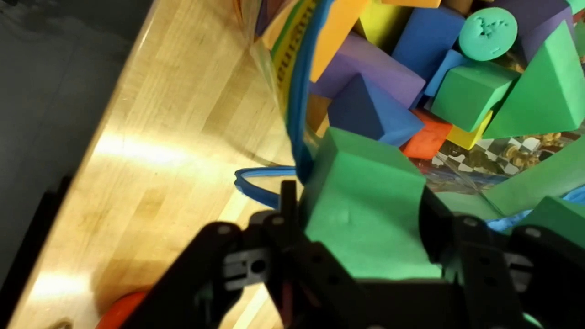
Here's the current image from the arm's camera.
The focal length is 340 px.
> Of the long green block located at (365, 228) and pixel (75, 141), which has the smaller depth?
the long green block located at (365, 228)
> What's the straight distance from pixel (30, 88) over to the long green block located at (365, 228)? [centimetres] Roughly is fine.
140 cm
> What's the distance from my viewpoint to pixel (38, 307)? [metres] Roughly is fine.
0.42 m
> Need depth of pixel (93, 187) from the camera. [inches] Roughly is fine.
15 in
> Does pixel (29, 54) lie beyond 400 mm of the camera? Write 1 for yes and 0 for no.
1
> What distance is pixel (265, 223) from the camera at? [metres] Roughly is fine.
0.12 m
